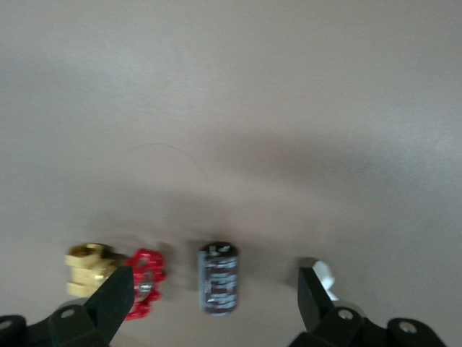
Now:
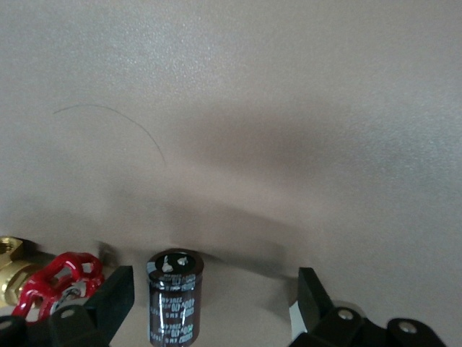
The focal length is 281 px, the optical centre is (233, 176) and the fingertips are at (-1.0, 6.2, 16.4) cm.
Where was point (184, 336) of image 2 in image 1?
[229, 303]
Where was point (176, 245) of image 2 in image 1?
[216, 239]
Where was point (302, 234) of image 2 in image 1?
[309, 225]
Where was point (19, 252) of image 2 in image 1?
[102, 253]
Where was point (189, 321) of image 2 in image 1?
[232, 291]
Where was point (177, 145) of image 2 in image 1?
[215, 166]
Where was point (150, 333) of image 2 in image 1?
[204, 303]
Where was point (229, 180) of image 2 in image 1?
[253, 188]
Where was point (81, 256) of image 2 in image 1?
[151, 251]
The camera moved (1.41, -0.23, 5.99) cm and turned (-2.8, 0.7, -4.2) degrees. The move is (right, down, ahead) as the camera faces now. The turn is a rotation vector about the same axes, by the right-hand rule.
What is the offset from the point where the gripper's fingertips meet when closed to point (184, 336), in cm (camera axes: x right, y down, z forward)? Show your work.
Same point in image 1: (229, 303)
Lens distortion: small
With the camera's turn undone = (229, 303) rotated by (2.8, -0.7, 4.2) degrees = (217, 286)
Parallax in y = 286 - 336 = -50 px
Pixels from centre = 286 - 176 = 110 px
Depth = (focal length * move down - pixels from centre * move ahead) / parallax = (281 * (-0.23) - 110 * 5.99) / (-50) = (-64.63 - 658.9) / (-50) = -723.53 / (-50) = 14.5 cm
Right of the camera = (x - centre x) * depth / focal length = (184 - 233) * 14.5 / 281 = -2.5 cm
Down from the camera = (y - centre y) * depth / focal length = (336 - 176) * 14.5 / 281 = 8.3 cm
Offset = (right, down, depth) - fingertips = (-2.5, 8.3, 14.5) - (-1.0, 6.2, 16.4) = (-1.5, 2.1, -1.9) cm
Would the fingertips close on that exact spot? no
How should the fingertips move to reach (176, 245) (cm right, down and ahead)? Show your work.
Same point in image 1: (216, 239)
Lens distortion: small
With the camera's turn undone = (216, 239) rotated by (2.8, -0.7, 4.2) degrees = (209, 223)
Parallax in x = 209 - 176 = 33 px
Pixels from centre = 209 - 233 = -24 px
Depth = (focal length * move right - pixels from centre * move ahead) / parallax = (281 * 1.41 - (-24) * 5.99) / 33 = (396.21 - (-143.76)) / 33 = 539.97 / 33 = 16.4 cm
Right of the camera = (x - centre x) * depth / focal length = (176 - 233) * 16.4 / 281 = -3.3 cm
Down from the camera = (y - centre y) * depth / focal length = (245 - 176) * 16.4 / 281 = 4.0 cm
Offset = (right, down, depth) - fingertips = (-3.3, 4.0, 16.4) - (-1.0, 6.2, 16.4) = (-2.3, -2.2, 0.0) cm
Would the fingertips close on that exact spot? no
